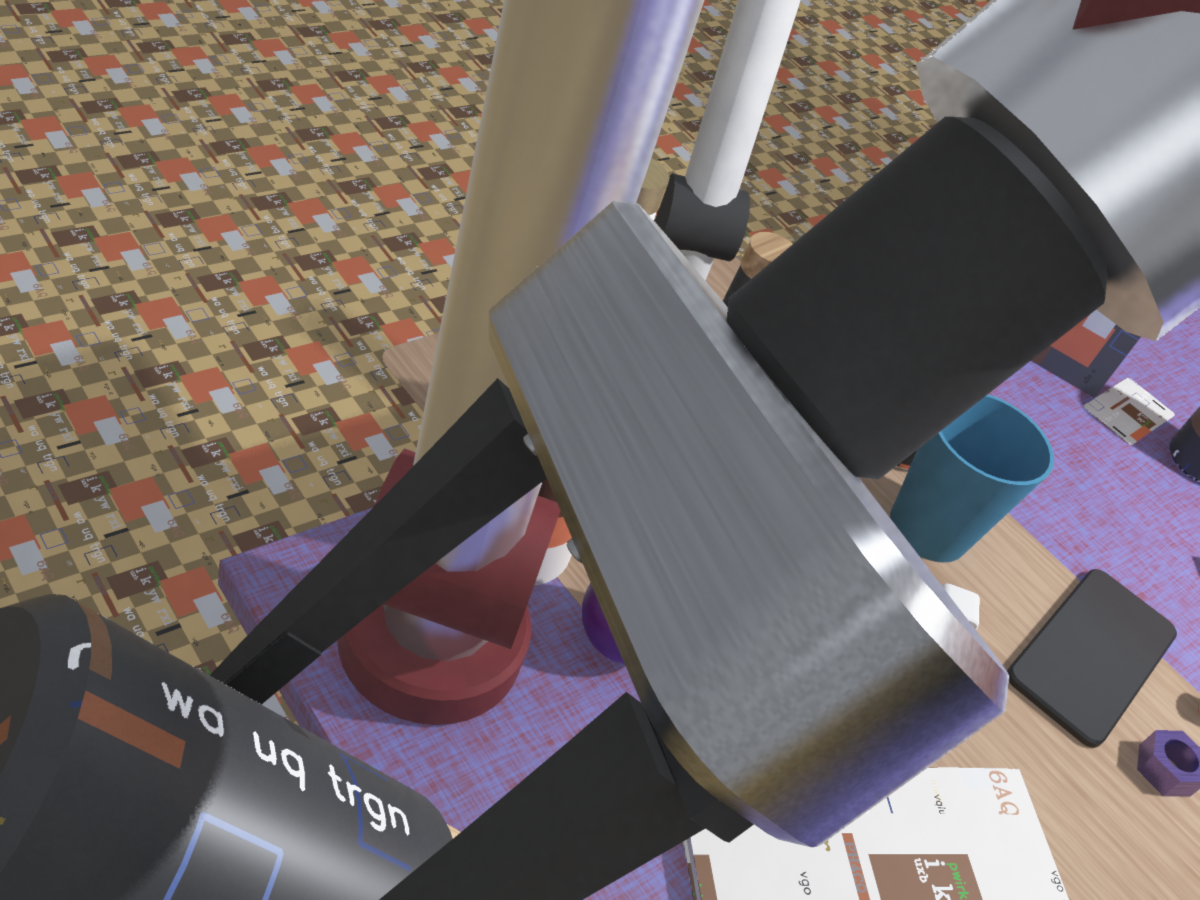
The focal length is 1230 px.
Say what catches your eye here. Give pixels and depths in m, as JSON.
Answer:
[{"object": "card", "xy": [1129, 411], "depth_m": 1.117}, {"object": "phone", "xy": [1092, 657], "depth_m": 0.882}]

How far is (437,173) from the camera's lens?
2159 mm

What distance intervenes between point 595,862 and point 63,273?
176.5 centimetres

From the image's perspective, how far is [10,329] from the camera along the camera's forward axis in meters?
1.661

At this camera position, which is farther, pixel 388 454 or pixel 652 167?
pixel 388 454

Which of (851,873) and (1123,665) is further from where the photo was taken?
(1123,665)

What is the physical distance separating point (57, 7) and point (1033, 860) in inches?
85.78

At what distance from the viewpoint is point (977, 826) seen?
752 mm

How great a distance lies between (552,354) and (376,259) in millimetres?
1768

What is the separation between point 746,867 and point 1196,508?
1.914 feet

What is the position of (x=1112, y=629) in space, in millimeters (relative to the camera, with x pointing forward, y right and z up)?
(907, 378, -133)

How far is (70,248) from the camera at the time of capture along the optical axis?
179.6 centimetres

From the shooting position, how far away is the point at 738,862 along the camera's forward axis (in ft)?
2.276

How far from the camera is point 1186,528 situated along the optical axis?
1024mm

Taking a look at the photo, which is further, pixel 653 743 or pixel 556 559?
pixel 556 559

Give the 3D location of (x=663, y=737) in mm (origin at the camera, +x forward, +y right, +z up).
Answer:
(181, 9, -42)

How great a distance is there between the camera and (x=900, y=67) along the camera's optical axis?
2943mm

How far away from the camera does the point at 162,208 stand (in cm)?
190.8
